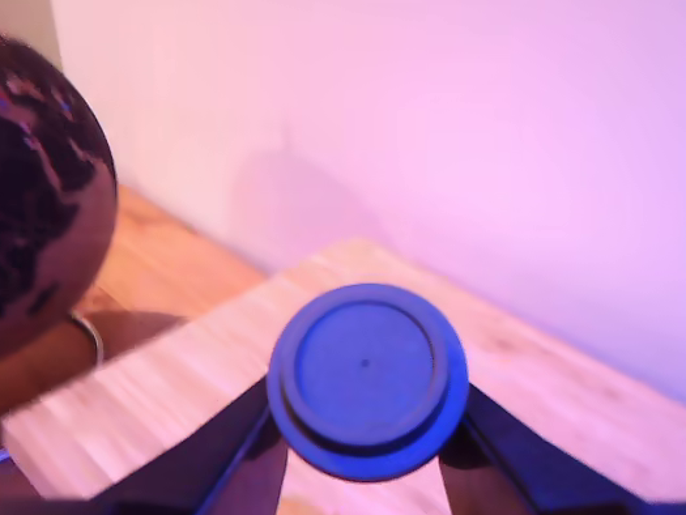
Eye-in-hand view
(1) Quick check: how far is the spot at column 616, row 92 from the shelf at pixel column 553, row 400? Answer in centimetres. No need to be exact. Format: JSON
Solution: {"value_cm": 19}
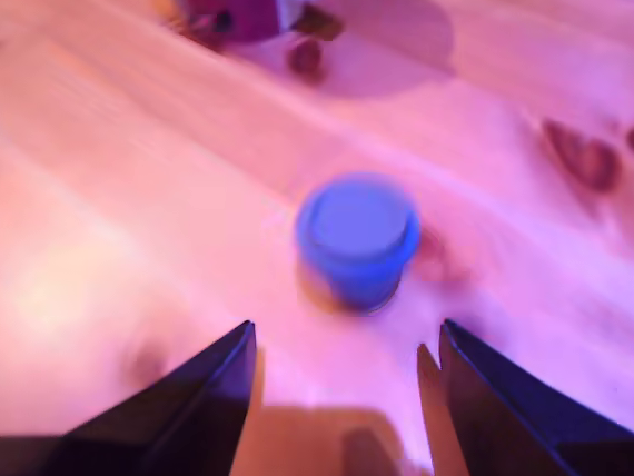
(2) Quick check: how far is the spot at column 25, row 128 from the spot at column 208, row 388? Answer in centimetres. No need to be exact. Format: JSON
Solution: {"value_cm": 21}
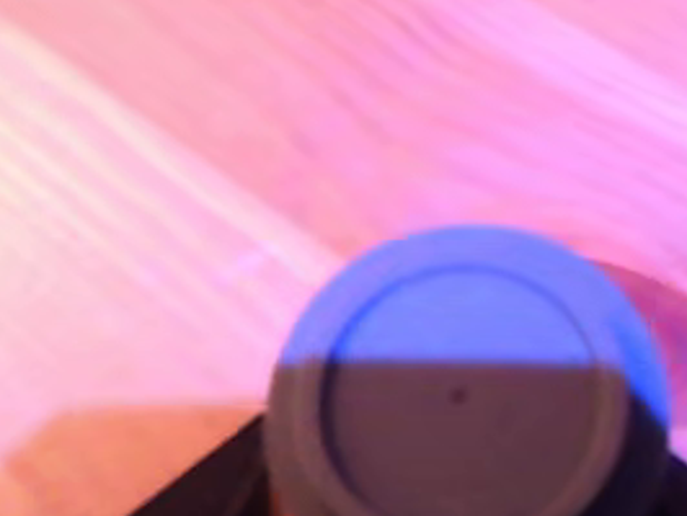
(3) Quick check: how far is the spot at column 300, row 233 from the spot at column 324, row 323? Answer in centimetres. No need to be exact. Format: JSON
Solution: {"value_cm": 5}
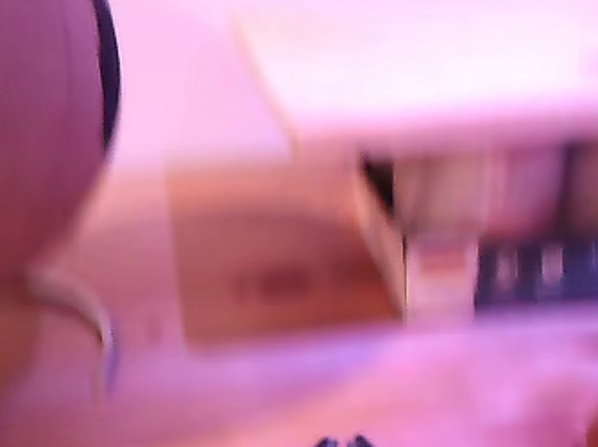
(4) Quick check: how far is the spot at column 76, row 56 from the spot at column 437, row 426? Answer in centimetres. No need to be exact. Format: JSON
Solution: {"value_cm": 24}
